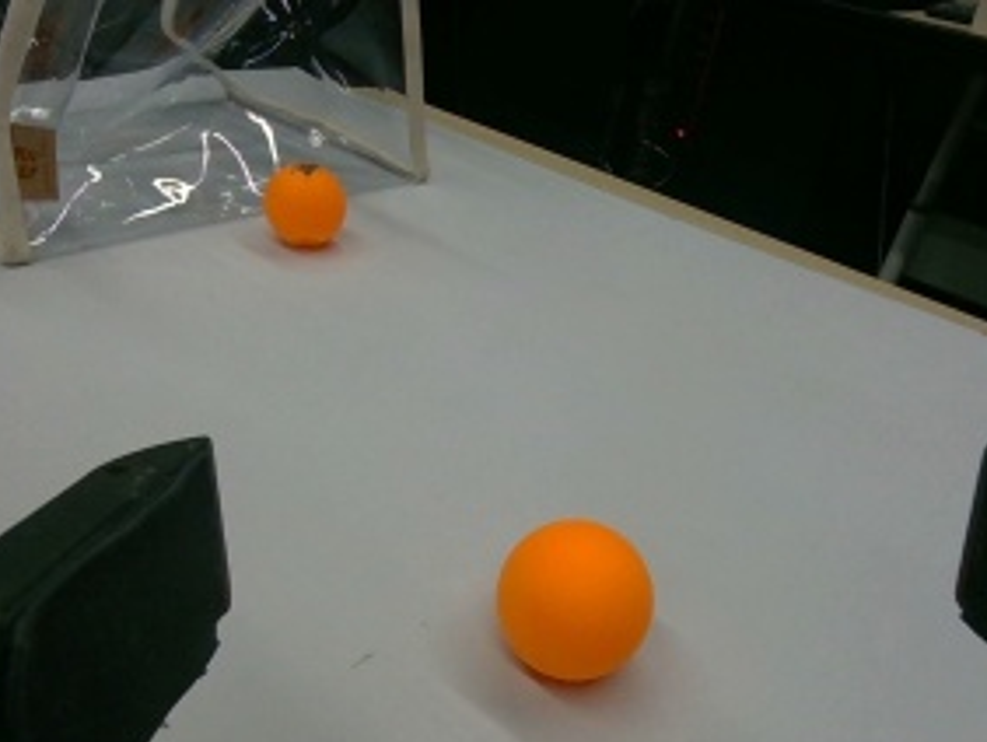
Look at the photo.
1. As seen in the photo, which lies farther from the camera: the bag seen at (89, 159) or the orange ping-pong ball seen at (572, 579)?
The bag.
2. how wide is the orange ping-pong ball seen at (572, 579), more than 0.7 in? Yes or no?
Yes.
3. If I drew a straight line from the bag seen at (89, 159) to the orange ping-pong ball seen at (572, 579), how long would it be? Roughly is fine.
About 0.42 m.
